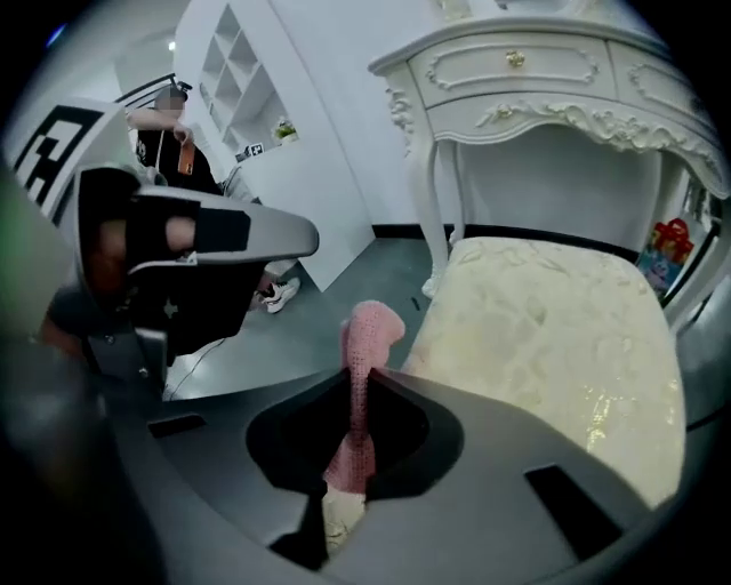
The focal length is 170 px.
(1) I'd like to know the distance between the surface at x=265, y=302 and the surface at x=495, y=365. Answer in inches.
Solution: ~44.0 in
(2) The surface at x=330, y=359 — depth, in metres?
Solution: ~0.672 m
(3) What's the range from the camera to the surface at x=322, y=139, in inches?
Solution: ~29.5 in
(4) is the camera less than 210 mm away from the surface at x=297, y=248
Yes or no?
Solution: yes
